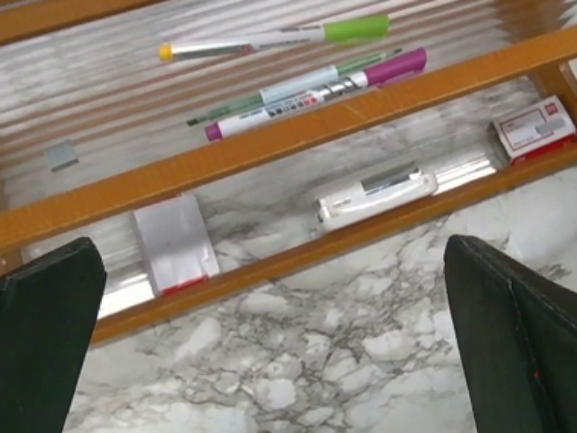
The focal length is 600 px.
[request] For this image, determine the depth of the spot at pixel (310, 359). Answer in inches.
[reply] 18.1 in
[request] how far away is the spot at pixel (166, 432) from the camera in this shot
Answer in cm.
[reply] 44.0 cm
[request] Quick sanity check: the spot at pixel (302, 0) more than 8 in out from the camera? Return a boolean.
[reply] True
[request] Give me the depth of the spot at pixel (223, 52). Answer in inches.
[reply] 13.7 in
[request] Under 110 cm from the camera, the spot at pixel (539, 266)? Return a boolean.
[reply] True
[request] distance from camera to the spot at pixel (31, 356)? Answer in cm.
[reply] 11.1 cm
